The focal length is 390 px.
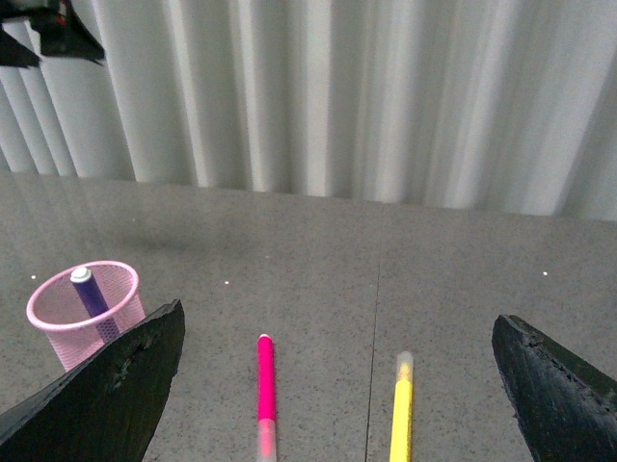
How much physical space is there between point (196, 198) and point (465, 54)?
49.4 centimetres

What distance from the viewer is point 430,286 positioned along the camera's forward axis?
47.7cm

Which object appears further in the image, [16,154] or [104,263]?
[16,154]

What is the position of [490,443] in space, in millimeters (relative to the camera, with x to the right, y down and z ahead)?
(147, 168, 307)

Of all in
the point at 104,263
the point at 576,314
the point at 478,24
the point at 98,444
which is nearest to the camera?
the point at 98,444

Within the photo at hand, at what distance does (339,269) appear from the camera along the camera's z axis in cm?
50.6

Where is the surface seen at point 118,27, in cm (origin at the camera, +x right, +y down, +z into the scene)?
(-30.7, -33.6, 61.3)

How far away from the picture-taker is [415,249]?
548 mm

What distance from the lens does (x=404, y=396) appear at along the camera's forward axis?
0.333 m

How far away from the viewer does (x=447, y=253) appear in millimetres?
539

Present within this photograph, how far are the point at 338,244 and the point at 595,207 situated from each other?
443 millimetres

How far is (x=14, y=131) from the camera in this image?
30.34 inches

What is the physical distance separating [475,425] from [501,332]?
0.276m

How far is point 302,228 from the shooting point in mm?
599

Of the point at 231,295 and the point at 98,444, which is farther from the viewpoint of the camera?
the point at 231,295

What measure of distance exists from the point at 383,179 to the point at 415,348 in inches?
14.05

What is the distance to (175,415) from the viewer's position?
12.92 inches

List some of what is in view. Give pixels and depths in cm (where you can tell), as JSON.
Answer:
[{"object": "cup", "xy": [85, 313]}, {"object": "purple pen", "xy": [91, 293], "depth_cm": 31.4}, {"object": "pink pen", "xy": [264, 395], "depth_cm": 33.5}]
